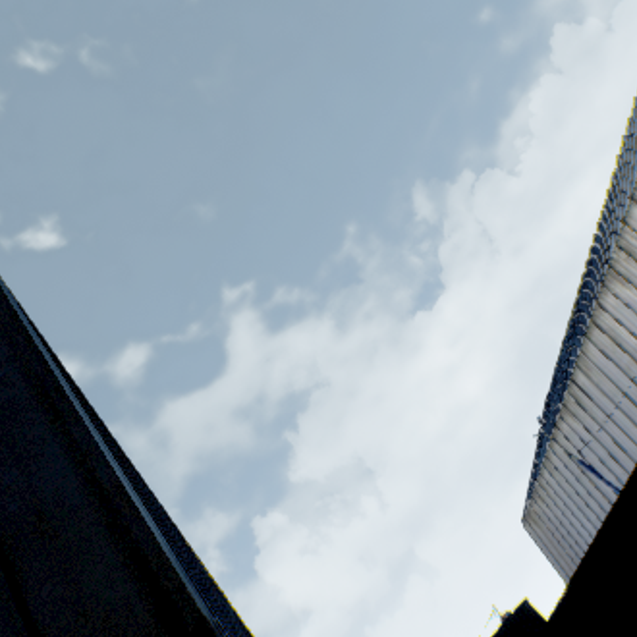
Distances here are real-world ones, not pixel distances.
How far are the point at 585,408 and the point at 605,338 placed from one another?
664 cm

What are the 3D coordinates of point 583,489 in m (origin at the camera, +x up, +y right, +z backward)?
(-11.14, 17.73, -43.53)

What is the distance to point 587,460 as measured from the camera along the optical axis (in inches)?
1635

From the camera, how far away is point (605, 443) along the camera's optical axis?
38.7 meters

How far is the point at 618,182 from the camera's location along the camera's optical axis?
1351 inches

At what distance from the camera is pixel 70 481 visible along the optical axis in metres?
1.24

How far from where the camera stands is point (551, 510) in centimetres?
5007

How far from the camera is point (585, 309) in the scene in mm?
38161

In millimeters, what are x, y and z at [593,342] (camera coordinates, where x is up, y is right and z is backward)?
(-1120, 15161, -35002)

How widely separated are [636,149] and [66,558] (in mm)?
33399

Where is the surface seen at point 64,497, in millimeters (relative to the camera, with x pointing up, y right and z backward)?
(-338, -493, -1226)

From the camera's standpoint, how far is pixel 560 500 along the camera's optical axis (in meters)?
47.6

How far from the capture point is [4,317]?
153 centimetres

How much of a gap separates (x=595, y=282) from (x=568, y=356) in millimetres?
10284

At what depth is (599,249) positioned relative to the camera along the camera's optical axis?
3719 centimetres
